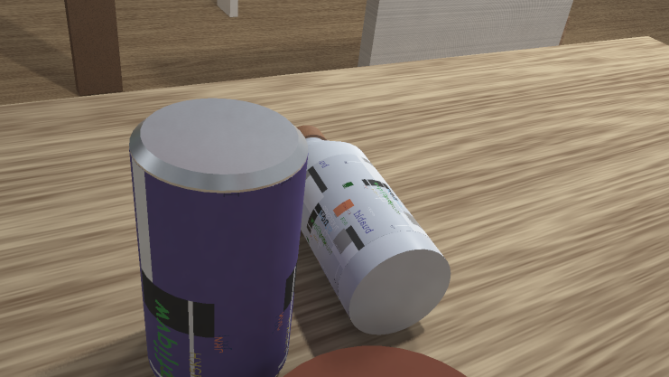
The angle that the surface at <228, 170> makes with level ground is 2 degrees.
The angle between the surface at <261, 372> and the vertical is 0 degrees.
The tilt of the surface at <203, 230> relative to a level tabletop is 90 degrees.
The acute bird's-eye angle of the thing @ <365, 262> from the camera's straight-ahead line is 26 degrees.
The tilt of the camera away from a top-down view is 57 degrees.
